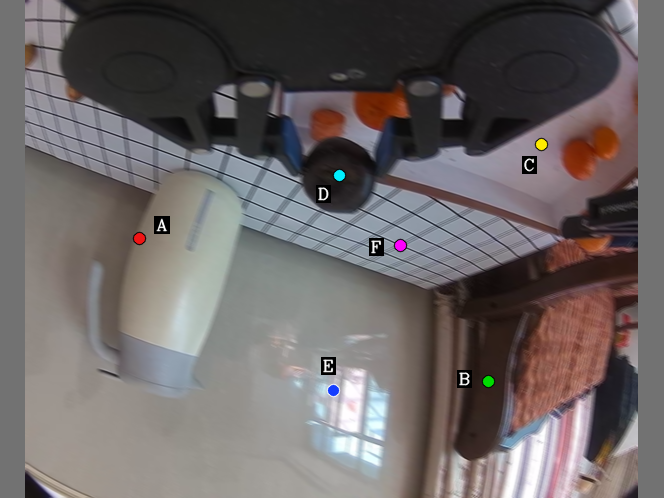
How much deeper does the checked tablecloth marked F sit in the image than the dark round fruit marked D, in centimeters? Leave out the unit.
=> 30.8
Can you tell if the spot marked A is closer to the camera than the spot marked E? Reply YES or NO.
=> YES
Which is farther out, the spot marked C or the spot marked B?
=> spot marked B
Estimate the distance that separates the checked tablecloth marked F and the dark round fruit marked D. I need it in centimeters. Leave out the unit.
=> 32.6
